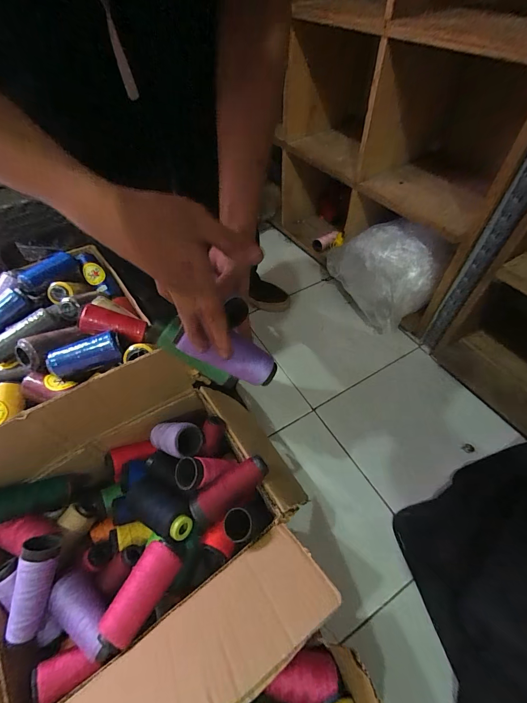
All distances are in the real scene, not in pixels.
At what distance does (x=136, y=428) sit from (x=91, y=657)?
0.290m

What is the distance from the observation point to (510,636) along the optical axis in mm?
490

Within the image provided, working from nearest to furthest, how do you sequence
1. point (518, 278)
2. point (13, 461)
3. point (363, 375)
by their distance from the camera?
1. point (13, 461)
2. point (518, 278)
3. point (363, 375)

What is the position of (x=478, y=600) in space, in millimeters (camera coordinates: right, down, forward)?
(366, 424, 546)

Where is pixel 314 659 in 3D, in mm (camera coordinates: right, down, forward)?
(61, 368, 383)

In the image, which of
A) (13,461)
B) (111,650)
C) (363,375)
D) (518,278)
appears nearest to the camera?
(111,650)

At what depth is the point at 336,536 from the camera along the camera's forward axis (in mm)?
682

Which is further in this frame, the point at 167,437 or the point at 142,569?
the point at 167,437

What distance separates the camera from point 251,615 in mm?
341

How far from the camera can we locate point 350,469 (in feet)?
2.509

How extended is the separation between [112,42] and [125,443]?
0.537 metres

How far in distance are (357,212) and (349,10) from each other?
42.2 cm

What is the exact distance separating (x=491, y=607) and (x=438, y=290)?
672 millimetres

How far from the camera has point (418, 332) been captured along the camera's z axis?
0.970m

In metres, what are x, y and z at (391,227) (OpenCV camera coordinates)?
(0.357, -0.344, 0.891)

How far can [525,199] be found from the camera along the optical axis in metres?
0.589

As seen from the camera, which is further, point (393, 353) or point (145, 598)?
point (393, 353)

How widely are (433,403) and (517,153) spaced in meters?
0.580

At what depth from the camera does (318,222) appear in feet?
4.256

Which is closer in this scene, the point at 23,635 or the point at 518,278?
the point at 23,635

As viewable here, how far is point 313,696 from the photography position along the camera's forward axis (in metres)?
0.359

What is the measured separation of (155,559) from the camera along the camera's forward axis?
0.420 metres

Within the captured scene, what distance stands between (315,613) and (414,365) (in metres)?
0.770
